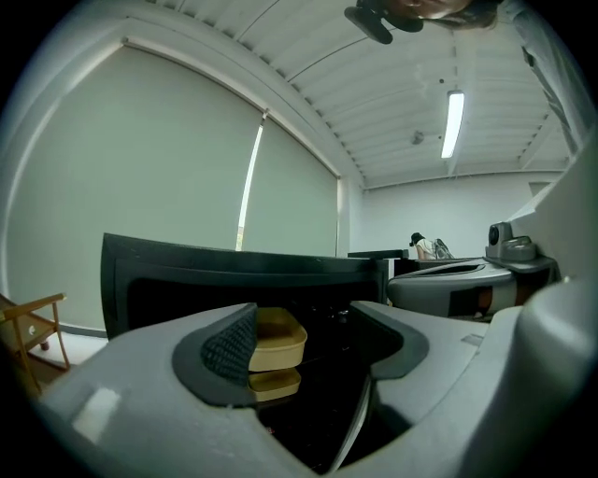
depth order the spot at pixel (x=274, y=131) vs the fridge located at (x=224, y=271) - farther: spot at pixel (x=274, y=131)
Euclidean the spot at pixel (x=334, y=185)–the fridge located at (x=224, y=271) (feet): 8.6
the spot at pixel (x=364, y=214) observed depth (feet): 10.4
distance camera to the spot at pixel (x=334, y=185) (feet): 8.1
